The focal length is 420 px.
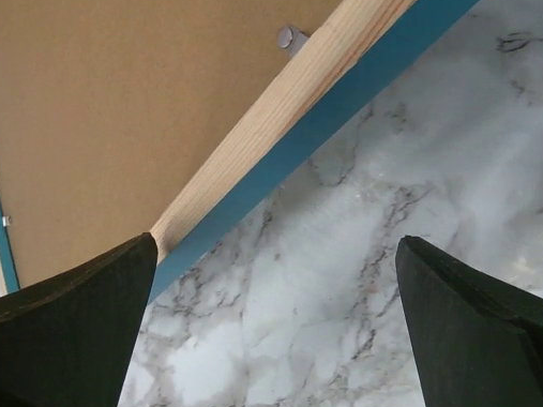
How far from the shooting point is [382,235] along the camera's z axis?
0.242 meters

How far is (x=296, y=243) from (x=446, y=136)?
11.8 cm

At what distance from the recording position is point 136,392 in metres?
0.446

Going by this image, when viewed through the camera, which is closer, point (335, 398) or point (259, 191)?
point (259, 191)

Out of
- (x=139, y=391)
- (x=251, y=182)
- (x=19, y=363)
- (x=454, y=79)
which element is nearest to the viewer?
(x=19, y=363)

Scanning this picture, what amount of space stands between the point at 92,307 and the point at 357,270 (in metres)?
0.183

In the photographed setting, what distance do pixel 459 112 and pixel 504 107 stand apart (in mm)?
20

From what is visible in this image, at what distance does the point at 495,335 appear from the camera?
76 millimetres

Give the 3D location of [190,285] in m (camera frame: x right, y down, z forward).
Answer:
(-0.066, 0.067, 0.349)

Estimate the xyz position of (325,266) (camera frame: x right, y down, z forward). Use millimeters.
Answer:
(35, 40, 270)

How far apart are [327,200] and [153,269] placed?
133 mm

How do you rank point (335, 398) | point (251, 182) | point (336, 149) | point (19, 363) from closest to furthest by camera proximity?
point (19, 363) → point (251, 182) → point (336, 149) → point (335, 398)

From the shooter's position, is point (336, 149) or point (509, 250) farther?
point (336, 149)

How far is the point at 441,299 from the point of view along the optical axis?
0.337ft

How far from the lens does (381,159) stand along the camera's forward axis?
229 millimetres

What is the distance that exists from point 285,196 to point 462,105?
120mm

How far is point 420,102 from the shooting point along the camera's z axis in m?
0.209

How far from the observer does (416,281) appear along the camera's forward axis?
12.4cm

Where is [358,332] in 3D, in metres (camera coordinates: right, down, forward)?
(0.056, 0.084, 0.271)

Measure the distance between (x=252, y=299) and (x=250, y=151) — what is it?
0.695ft

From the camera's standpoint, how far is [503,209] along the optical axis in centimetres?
20.2

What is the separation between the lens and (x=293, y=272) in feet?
0.937

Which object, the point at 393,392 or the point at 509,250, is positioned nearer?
the point at 509,250
